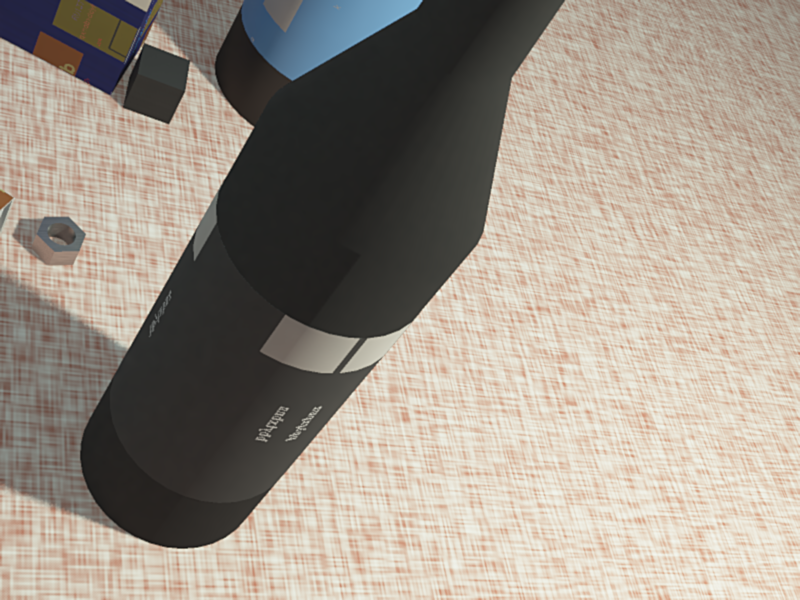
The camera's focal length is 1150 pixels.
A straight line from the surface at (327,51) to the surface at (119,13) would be 102 millimeters long.
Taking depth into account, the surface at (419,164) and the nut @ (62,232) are 252 millimeters apart.
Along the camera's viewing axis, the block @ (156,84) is 568 millimeters out.
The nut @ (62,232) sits 509 millimeters from the camera.
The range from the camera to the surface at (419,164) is 311 millimeters.
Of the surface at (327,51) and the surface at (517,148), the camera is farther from the surface at (517,148).
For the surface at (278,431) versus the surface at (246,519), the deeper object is the surface at (246,519).
